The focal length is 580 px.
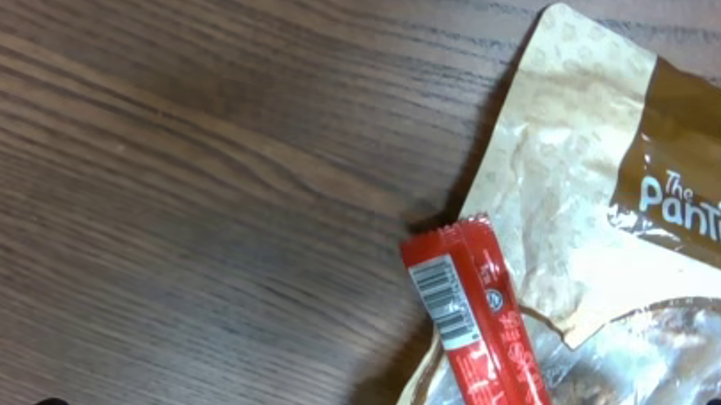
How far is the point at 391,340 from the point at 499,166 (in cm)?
8.2

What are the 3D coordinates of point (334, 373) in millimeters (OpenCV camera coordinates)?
(-10, 70, 233)

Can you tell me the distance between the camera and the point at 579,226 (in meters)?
0.191

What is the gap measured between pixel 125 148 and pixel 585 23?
0.168m

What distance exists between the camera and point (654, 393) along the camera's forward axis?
199 mm

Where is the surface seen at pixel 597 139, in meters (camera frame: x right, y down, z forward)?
(0.079, -0.021, 0.191)

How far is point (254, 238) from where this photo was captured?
220 mm

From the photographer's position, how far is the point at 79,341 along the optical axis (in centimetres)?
23.3

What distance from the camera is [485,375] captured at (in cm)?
19.9

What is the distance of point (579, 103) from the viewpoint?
0.638ft

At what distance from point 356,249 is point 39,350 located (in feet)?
0.448

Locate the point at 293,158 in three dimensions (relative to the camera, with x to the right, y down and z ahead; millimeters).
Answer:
(-24, -16, 212)

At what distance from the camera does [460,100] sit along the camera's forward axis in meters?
0.205

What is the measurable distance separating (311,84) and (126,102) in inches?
2.61

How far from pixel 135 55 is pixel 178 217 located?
5.9 centimetres

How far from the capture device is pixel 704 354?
7.76 inches

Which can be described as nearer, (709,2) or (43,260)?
(709,2)

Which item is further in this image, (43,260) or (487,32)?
(43,260)

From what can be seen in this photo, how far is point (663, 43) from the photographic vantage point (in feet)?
0.650

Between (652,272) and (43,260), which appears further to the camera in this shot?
(43,260)

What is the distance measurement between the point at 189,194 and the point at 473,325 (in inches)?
4.49
